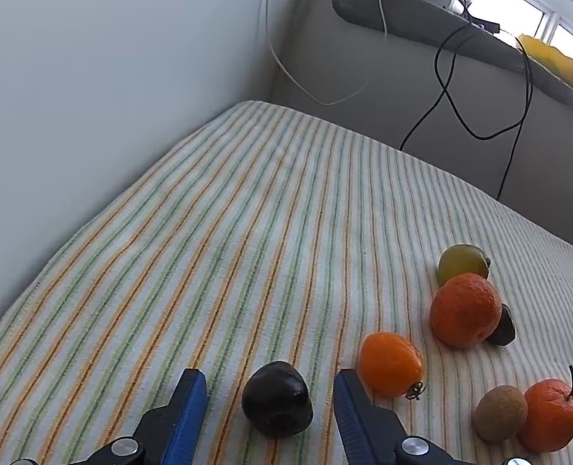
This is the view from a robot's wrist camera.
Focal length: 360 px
Depth reading at the surface at [316, 336] (cm)?
15.1
Please compare the surface at [322, 283] and the surface at [304, 327] and say which is nearer to the camera.
surface at [304, 327]
What's the depth of the surface at [303, 367] in this frame (cm)?
13.7
Please report the distance between the lens and the surface at [111, 115]. Give it in cm.
17.1
In this image, which is closer: the surface at [491, 248] or the surface at [121, 9]?
surface at [121, 9]
